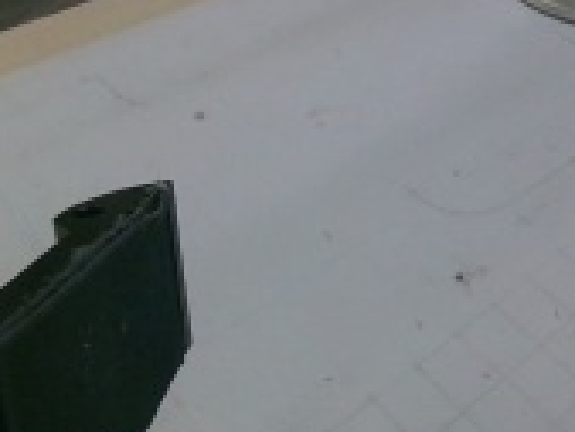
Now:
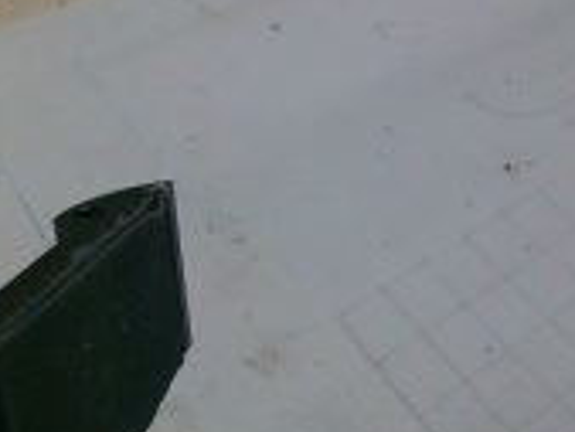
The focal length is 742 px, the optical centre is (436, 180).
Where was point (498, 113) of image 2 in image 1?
[446, 212]
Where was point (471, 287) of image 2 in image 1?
[425, 428]
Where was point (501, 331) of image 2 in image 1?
out of view
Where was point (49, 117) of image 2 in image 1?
out of view
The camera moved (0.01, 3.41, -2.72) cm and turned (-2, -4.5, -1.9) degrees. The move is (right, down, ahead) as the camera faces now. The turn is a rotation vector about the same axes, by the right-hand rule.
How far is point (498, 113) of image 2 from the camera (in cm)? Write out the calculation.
In image 1: (446, 212)
Lens distortion: small
Corrected for the turn = (446, 212) rotated by (2, 4.5, 1.9) degrees = (504, 187)
Shift in y = 187 - 113 = 74 px
Pixels from centre = 187 - 180 = 7 px
Depth = (focal length · move down - pixels from centre · move ahead) / shift = (742 · 3.41 - 7 · (-2.72)) / 74 = (2530.22 - (-19.04)) / 74 = 2549.26 / 74 = 34.4 cm
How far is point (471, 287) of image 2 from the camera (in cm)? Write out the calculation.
In image 1: (425, 428)
Lens distortion: small
Corrected for the turn = (425, 428) rotated by (2, 4.5, 1.9) degrees = (475, 400)
Shift in y = 400 - 287 = 113 px
Pixels from centre = 400 - 180 = 220 px
Depth = (focal length · move down - pixels from centre · move ahead) / shift = (742 · 3.41 - 220 · (-2.72)) / 113 = (2530.22 - (-598.4)) / 113 = 3128.62 / 113 = 27.7 cm
